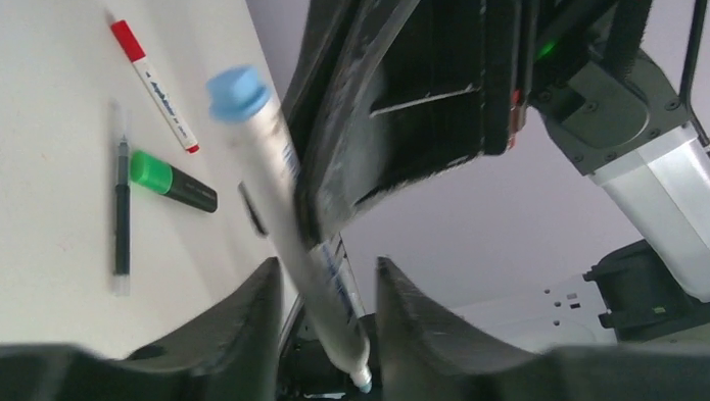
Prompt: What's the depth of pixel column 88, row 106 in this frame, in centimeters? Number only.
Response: 30.2

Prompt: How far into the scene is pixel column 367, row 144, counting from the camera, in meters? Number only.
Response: 0.115

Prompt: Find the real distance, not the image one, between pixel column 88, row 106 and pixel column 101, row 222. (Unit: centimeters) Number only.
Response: 8.4

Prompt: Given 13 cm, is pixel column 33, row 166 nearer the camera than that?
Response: No

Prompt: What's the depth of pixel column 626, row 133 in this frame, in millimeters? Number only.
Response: 222

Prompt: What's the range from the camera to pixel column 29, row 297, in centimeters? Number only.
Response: 23.4

